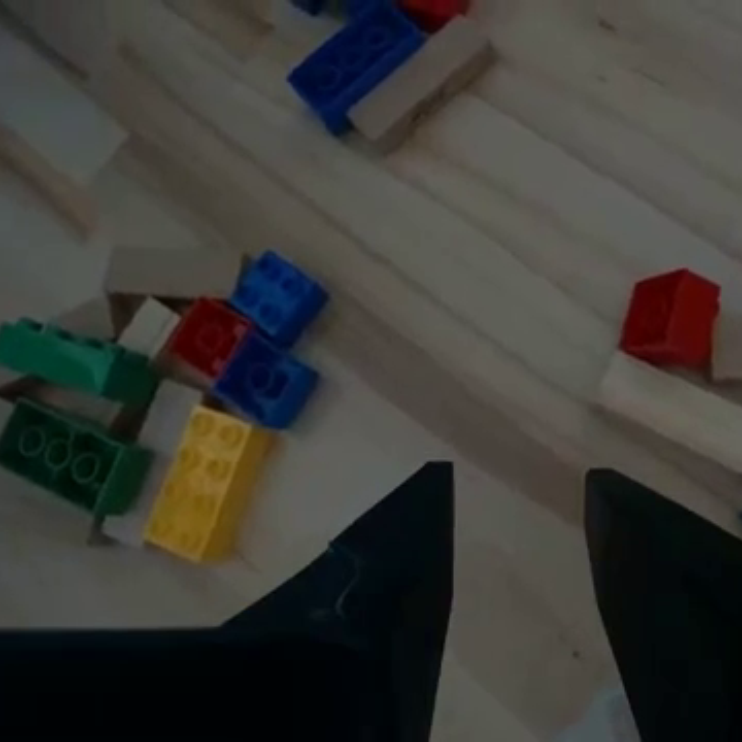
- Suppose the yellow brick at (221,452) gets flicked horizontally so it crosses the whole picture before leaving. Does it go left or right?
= right
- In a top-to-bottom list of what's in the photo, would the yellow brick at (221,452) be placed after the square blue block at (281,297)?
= yes
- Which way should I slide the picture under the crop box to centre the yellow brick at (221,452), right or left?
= right
